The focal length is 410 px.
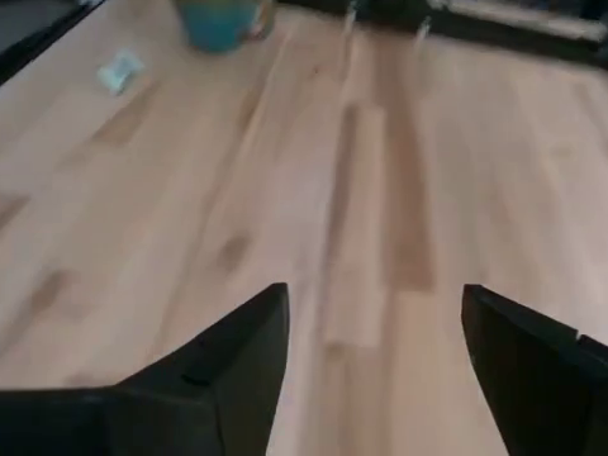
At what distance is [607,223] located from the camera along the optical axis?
36.3cm

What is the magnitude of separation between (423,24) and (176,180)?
0.436 metres

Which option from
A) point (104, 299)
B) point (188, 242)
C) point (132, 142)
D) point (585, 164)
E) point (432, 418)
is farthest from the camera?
point (585, 164)

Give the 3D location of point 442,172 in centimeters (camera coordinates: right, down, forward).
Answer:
(13.4, -5.3, 38.5)

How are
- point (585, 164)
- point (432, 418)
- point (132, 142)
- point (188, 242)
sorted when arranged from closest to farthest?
point (432, 418) < point (188, 242) < point (132, 142) < point (585, 164)

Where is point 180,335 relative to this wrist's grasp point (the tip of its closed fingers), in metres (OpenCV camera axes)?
(-0.096, 0.047, 0.152)

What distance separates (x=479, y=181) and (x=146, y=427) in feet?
1.287

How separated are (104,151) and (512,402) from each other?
14.26 inches

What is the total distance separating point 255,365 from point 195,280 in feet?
0.717

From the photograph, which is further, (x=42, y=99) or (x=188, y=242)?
(x=42, y=99)

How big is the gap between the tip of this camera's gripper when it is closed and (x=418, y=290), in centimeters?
20.1

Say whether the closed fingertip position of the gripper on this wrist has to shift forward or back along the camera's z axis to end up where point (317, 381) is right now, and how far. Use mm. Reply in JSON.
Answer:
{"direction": "forward", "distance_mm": 139}

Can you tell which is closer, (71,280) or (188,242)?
(71,280)

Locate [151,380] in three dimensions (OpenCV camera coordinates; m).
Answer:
(-0.022, 0.022, 0.062)

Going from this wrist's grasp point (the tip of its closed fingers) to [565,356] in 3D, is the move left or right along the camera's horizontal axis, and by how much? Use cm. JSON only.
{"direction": "right", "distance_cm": 2.1}

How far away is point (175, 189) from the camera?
13.31 inches

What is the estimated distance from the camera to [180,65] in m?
0.458

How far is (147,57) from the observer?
1.512 ft

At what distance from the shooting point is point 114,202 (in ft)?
1.061

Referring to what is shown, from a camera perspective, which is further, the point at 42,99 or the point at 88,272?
the point at 42,99

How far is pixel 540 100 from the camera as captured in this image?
0.499 meters

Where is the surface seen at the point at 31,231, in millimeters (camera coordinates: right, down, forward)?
(-186, 2, 299)

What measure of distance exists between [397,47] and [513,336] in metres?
0.546

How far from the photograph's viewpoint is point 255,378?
7.7 centimetres

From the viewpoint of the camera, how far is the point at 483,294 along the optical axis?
0.307 ft

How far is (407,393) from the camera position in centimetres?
24.6

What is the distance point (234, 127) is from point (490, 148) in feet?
0.868
